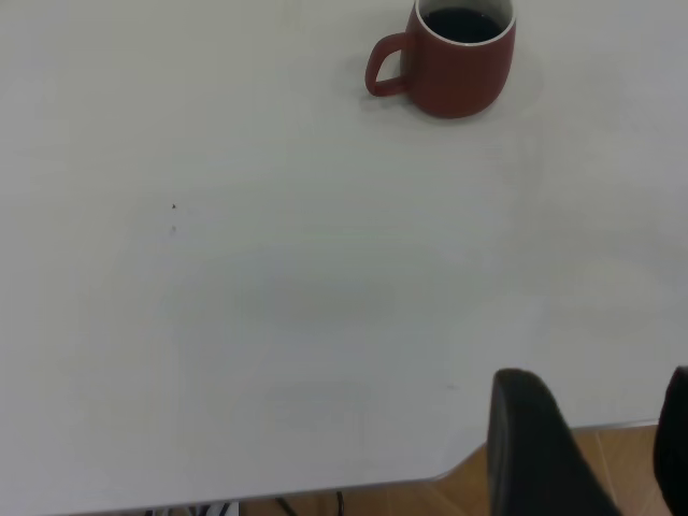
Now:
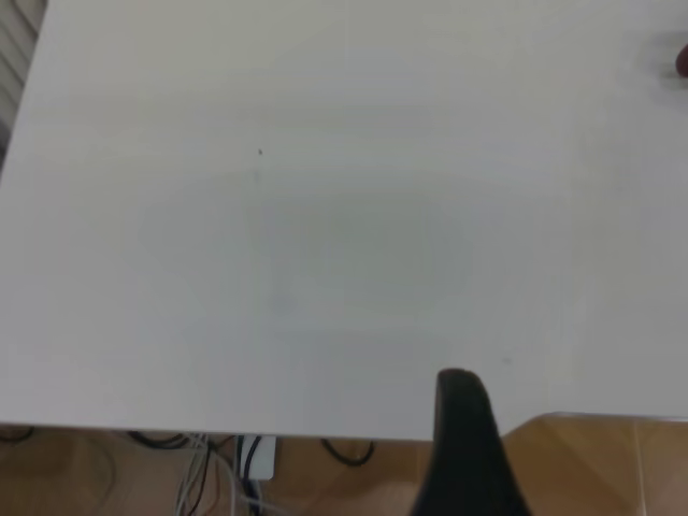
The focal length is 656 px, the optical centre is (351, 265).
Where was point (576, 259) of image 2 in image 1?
[503, 275]
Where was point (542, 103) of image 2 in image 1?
[449, 129]
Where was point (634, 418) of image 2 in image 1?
[582, 427]
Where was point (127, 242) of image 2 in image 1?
[35, 314]
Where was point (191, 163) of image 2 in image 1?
[100, 225]
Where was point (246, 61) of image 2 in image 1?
[150, 118]
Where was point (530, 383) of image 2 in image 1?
[474, 405]
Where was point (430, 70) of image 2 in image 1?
[337, 109]
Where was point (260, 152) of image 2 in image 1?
[172, 205]
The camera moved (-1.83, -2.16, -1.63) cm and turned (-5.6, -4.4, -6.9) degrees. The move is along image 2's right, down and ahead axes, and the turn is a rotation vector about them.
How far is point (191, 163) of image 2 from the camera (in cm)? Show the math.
Match in image 1: (100, 225)
Lens distortion: small
With the camera's turn undone = (100, 225) rotated by (5.6, 4.4, 6.9) degrees = (164, 135)
Shift in y = 135 - 163 = -28 px
Pixels from centre = 135 - 265 = -130 px
Depth = (focal length × move down - pixels from centre × move ahead) / shift = (656 × (-2.16) - (-130) × (-1.63)) / (-28) = (-1416.96 - 211.9) / (-28) = -1628.86 / (-28) = 58.2 cm
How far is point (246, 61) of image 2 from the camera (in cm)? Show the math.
Match in image 1: (150, 118)
Lens distortion: small
With the camera's turn undone = (150, 118) rotated by (5.6, 4.4, 6.9) degrees = (222, 32)
Shift in y = 32 - 61 = -29 px
Pixels from centre = 32 - 265 = -233 px
Depth = (focal length × move down - pixels from centre × move ahead) / shift = (656 × (-2.16) - (-233) × (-1.63)) / (-29) = (-1416.96 - 379.79) / (-29) = -1796.75 / (-29) = 62.0 cm
